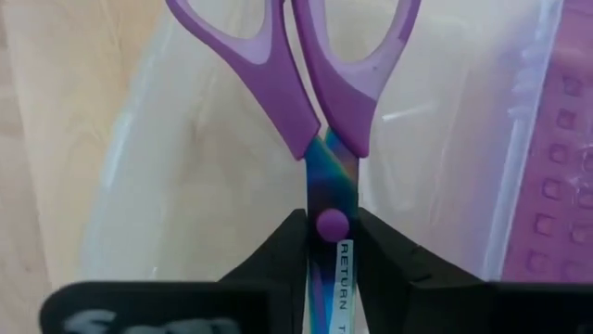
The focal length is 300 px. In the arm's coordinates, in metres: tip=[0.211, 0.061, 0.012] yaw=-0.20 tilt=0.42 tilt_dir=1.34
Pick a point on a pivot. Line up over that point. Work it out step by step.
Pivot: at (330, 224)
Spot straight below the gripper: (327, 219)
Offset right in the picture ≈ -0.002 m
Offset up in the picture ≈ 0.002 m
Picture right, in the arm's axes = (cos(yaw), sin(yaw)) = (cos(-0.20), sin(-0.20)) = (0.980, -0.199)
Picture up, in the arm's axes = (-sin(yaw), cos(yaw)) = (0.199, 0.980)
Move = offset right × picture right + offset up × picture up = -0.002 × (0.980, -0.199) + 0.002 × (0.199, 0.980) = (-0.002, 0.002) m
Target = tip + move = (0.211, 0.061) + (-0.002, 0.002) = (0.209, 0.063) m
Length of the move = √((-0.002)² + 0.002²) = 0.003 m
Lined up already (within 0.02 m)? 0.003 < 0.02, so yes
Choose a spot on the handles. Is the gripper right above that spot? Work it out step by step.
Handles: at (276, 78)
Spot straight below the gripper: (327, 219)
Offset right in the picture ≈ -0.017 m
Offset up in the picture ≈ 0.043 m
Picture right, in the arm's axes = (cos(yaw), sin(yaw)) = (cos(-0.20), sin(-0.20)) = (0.980, -0.199)
Picture up, in the arm's axes = (-sin(yaw), cos(yaw)) = (0.199, 0.980)
Move = offset right × picture right + offset up × picture up = -0.017 × (0.980, -0.199) + 0.043 × (0.199, 0.980) = (-0.008, 0.046) m
Target = tip + move = (0.211, 0.061) + (-0.008, 0.046) = (0.203, 0.107) m
Length of the move = √((-0.008)² + 0.046²) = 0.047 m
Lined up (within 0.02 m)? 0.047 ≥ 0.02, so no
